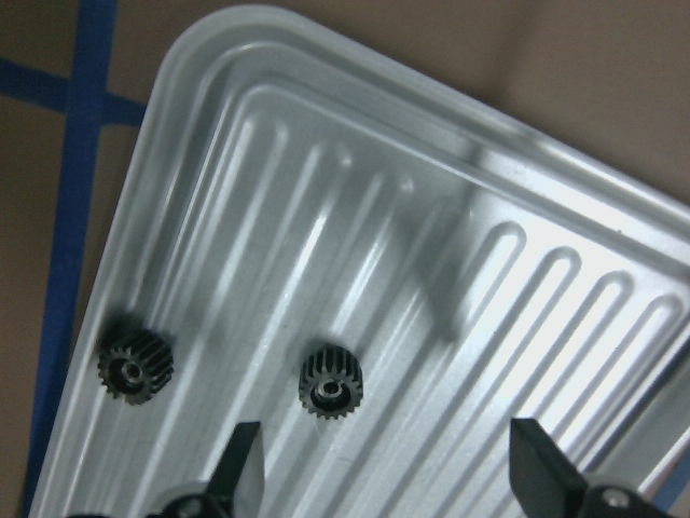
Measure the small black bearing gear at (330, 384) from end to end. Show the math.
True span ≈ 2.3 cm
Edges: (330, 344), (330, 417)
Span in pixels = 417 - 344 = 73 px
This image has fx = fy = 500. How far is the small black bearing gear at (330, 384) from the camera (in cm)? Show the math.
Depth = focal length · true span / span in pixels = 500 · 2.3 / 73 = 15.8 cm
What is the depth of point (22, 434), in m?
0.185
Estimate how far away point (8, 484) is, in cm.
19.5
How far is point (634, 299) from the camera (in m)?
0.164
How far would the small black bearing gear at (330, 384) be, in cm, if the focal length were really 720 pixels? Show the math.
Depth = focal length · true span / span in pixels = 720 · 2.3 / 73 = 22.7 cm
